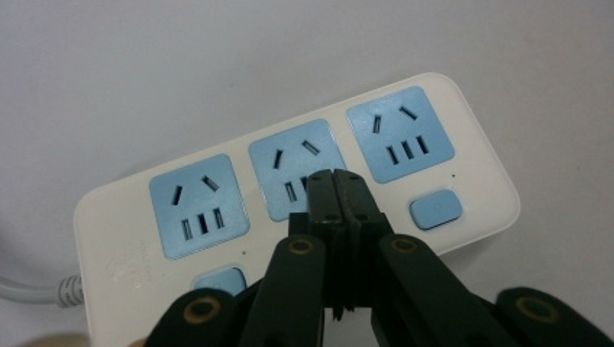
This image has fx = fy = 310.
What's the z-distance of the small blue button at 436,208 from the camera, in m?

About 0.116 metres

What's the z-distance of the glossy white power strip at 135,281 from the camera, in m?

About 0.116 metres

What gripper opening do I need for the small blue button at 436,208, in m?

About 0.010 metres

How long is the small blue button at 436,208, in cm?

About 1.8 centimetres

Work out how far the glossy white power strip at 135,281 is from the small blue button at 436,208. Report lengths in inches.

About 4.5 inches

